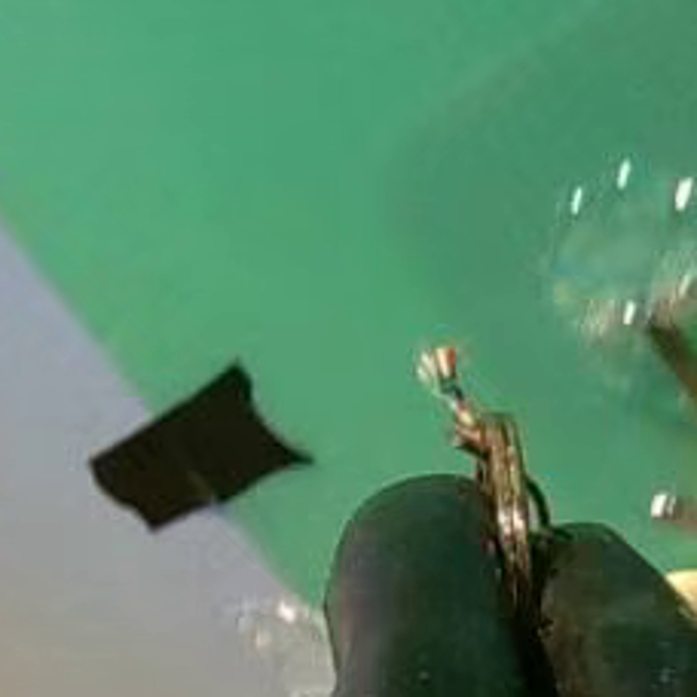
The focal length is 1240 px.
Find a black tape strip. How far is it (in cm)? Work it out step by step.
Location: (212, 444)
Edges: (164, 413), (222, 499)
Size in pixels = √((222 − 164)² + (499 − 413)²) = 104 px
True size ≈ 1.9 cm
Depth = focal length × true size / size in pixels = 1240 × 1.9 / 104 = 22.7 cm
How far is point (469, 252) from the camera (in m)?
0.151
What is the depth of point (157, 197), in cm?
18.7
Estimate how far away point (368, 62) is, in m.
0.143
